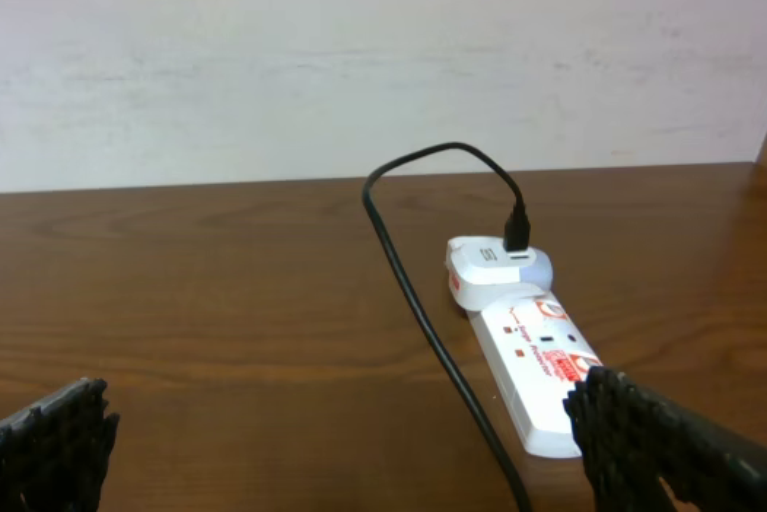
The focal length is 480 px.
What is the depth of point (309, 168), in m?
0.61
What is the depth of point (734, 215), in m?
0.48
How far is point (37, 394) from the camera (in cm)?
32.0
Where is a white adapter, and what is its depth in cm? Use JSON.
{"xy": [538, 352], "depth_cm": 29.7}
